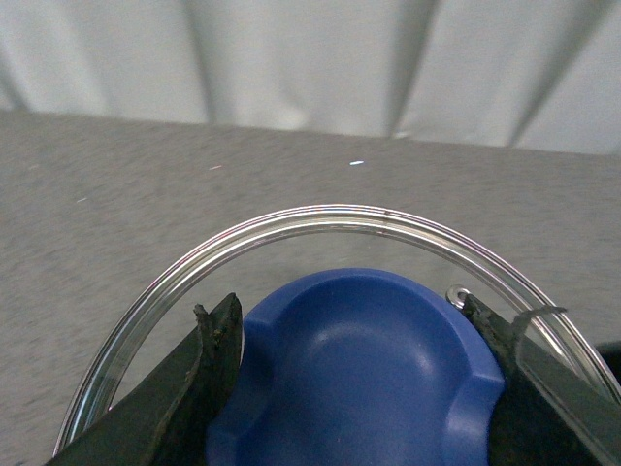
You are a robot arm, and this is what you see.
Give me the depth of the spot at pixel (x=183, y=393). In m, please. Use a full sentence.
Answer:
The depth of the spot at pixel (x=183, y=393) is 0.066 m.
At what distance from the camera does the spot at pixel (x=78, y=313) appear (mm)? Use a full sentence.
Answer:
The spot at pixel (x=78, y=313) sits 277 mm from the camera.
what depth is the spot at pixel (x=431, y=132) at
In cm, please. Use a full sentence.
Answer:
Measured from the camera, the spot at pixel (x=431, y=132) is 39.2 cm away.
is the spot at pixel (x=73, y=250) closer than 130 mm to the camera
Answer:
Nope.
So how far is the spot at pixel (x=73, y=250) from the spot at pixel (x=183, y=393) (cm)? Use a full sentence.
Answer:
As the crow flies, the spot at pixel (x=73, y=250) to the spot at pixel (x=183, y=393) is 29.7 cm.
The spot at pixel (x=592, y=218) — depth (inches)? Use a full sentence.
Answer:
In this image, the depth of the spot at pixel (x=592, y=218) is roughly 13.6 in.
